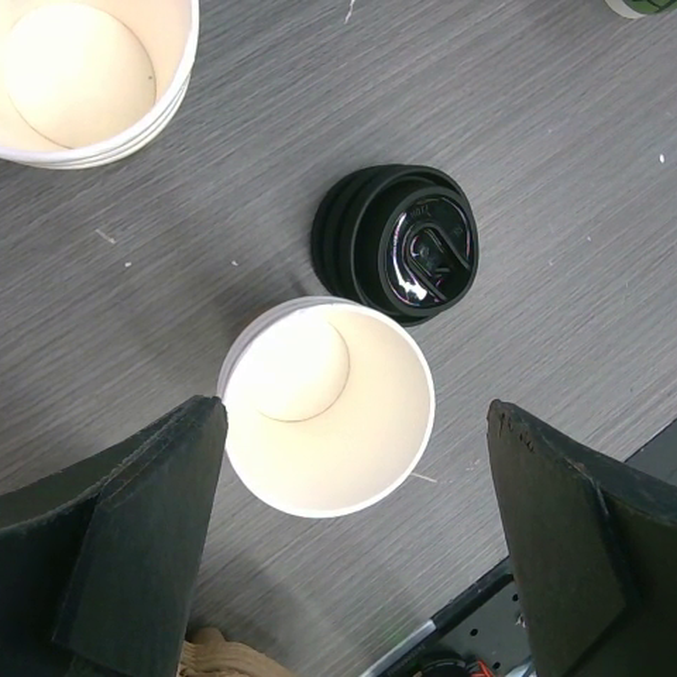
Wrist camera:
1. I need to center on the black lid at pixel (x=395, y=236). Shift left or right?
right
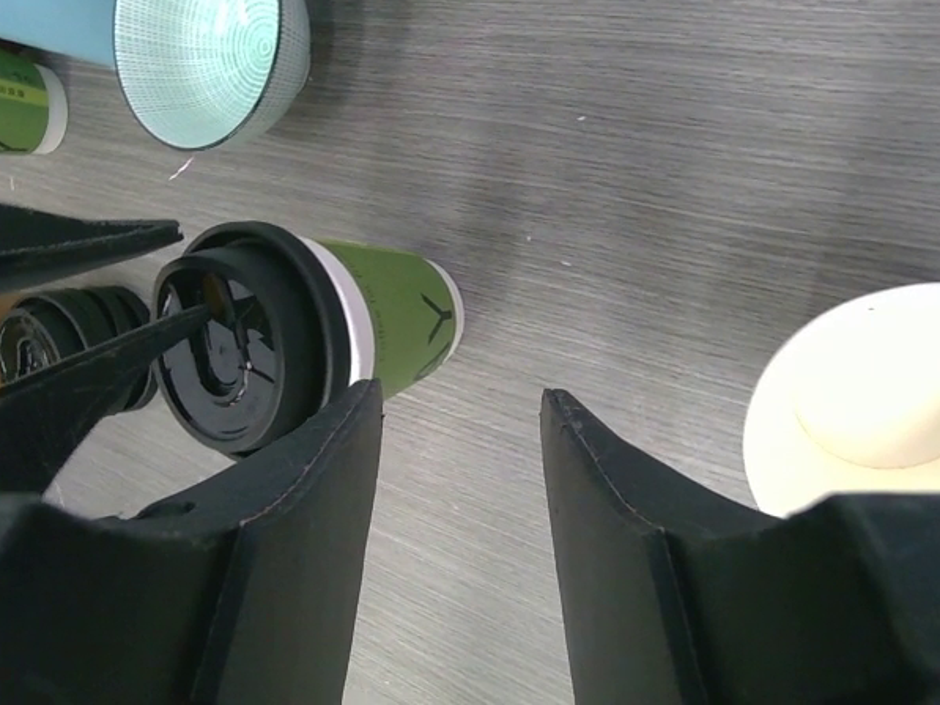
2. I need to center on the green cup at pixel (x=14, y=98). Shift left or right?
left
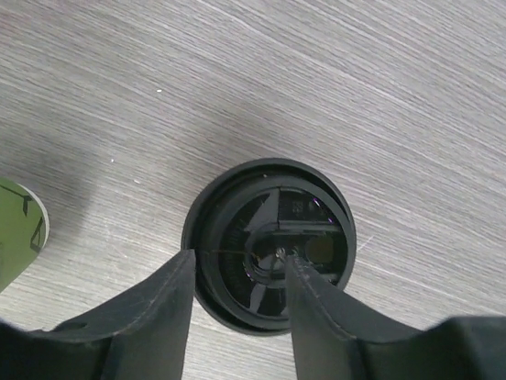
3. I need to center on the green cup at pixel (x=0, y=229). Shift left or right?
left
